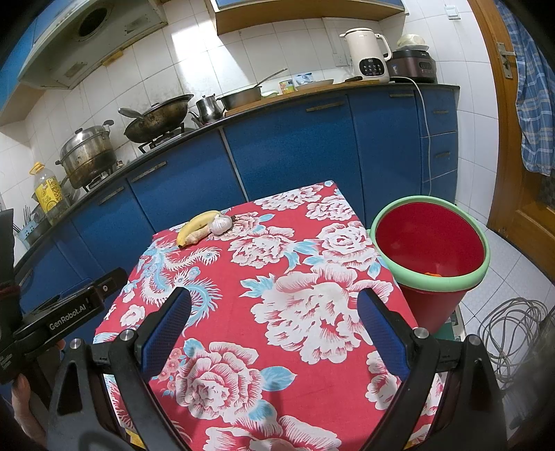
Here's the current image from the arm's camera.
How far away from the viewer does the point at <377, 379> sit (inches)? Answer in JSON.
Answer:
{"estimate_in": 6.1}
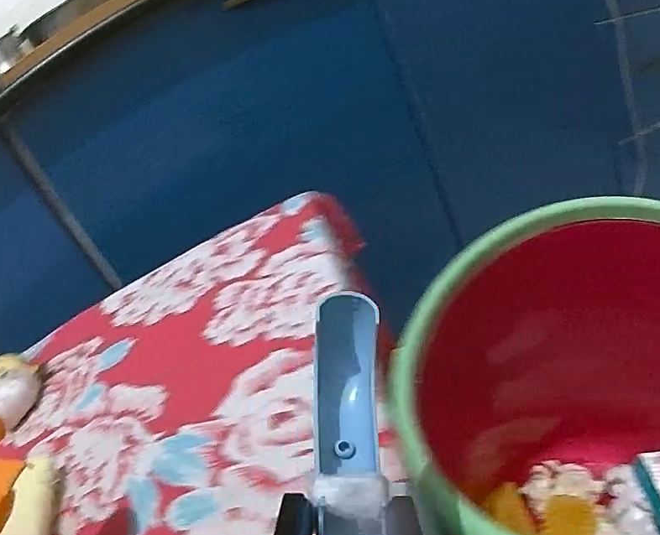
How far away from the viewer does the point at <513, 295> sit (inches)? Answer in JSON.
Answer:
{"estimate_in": 12.4}
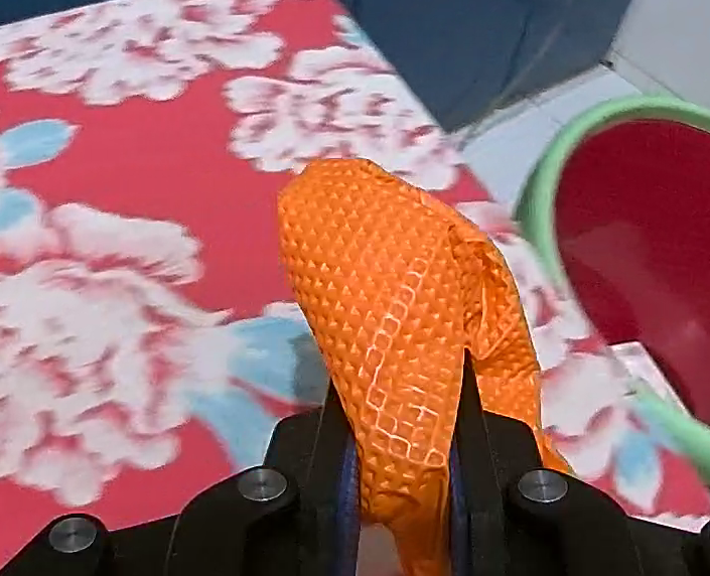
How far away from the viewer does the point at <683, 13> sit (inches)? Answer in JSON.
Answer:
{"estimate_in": 42.2}
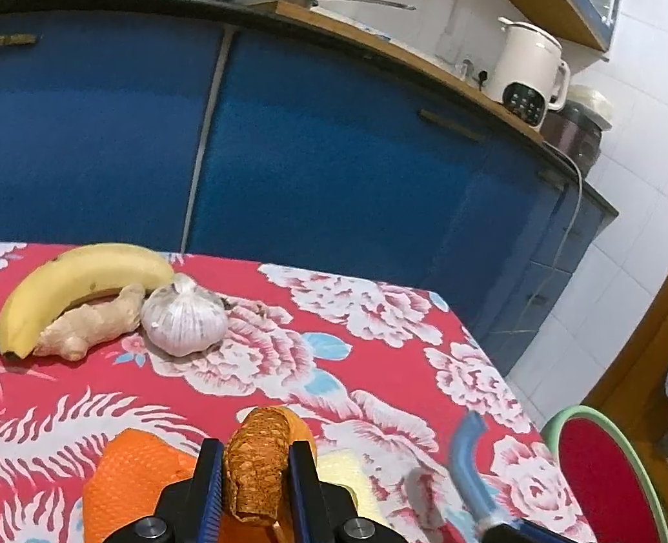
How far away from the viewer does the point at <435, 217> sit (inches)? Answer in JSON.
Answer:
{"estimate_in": 27.7}
